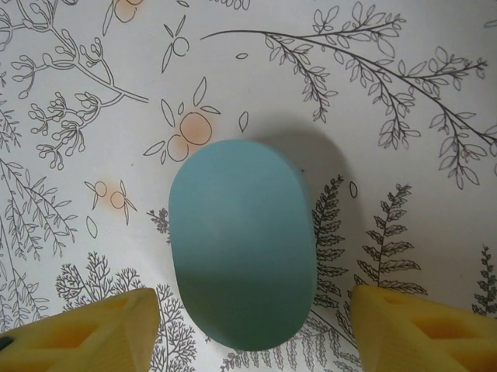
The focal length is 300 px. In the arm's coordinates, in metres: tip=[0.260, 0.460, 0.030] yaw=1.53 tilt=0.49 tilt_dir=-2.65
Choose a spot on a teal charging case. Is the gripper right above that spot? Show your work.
Teal charging case: pixel (242, 244)
Going straight down, the gripper lands at: (254, 301)
Offset right in the image: about 0.000 m
Offset up in the image: about 0.020 m
Image right, in the arm's axes = (cos(yaw), sin(yaw)) = (cos(1.53), sin(1.53)) = (0.041, 0.999)
Image up, in the arm's axes = (-sin(yaw), cos(yaw)) = (-0.999, 0.041)
Move = offset right * image right + offset up * image up = 0.000 * (0.041, 0.999) + 0.020 * (-0.999, 0.041) = (-0.020, 0.001) m
New position = tip + move = (0.260, 0.460) + (-0.020, 0.001) = (0.240, 0.461) m
Distance to move = sqrt((-0.020)^2 + 0.001^2) = 0.02002 m
Lined up (within 0.02 m)? 0.02002 >= 0.02, so no
